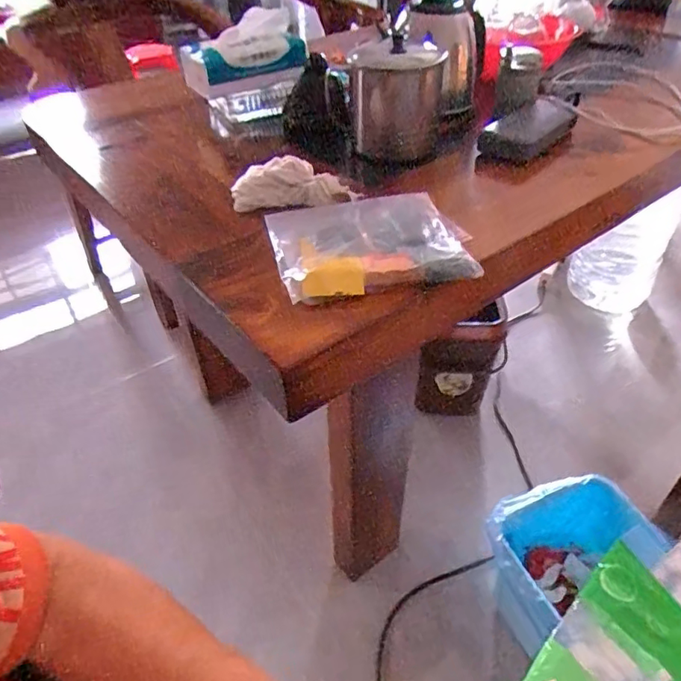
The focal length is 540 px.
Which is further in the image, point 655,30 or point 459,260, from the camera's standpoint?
point 655,30

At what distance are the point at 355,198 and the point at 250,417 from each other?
0.845 m

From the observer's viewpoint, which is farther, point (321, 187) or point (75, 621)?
point (321, 187)

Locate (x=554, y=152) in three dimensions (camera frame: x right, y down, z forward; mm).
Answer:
(283, -248, 713)

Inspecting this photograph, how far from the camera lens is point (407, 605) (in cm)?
98.4

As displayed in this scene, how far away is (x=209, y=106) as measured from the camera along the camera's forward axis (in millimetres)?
829

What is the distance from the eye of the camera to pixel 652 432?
6.203 feet

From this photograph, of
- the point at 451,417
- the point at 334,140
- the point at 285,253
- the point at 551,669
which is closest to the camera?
the point at 551,669

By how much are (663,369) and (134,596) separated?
1.999 meters

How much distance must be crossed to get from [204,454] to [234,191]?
855 mm

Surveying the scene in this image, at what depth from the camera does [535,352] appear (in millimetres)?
1580

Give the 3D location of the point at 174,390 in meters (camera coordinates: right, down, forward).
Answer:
(-0.426, 0.127, 1.383)

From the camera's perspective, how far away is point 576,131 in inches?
28.57

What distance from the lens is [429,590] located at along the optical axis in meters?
0.995

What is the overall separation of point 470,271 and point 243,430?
960 mm

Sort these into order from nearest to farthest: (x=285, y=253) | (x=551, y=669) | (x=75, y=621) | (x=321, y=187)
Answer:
(x=551, y=669) < (x=75, y=621) < (x=285, y=253) < (x=321, y=187)

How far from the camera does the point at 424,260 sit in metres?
0.473

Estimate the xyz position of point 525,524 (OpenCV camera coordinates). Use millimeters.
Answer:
(291, 290, 849)

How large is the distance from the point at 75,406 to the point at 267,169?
1.025m

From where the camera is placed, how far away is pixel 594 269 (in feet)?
5.591

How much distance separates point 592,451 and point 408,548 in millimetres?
537

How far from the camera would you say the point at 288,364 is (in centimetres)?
44.1

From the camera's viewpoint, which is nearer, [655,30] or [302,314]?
[302,314]
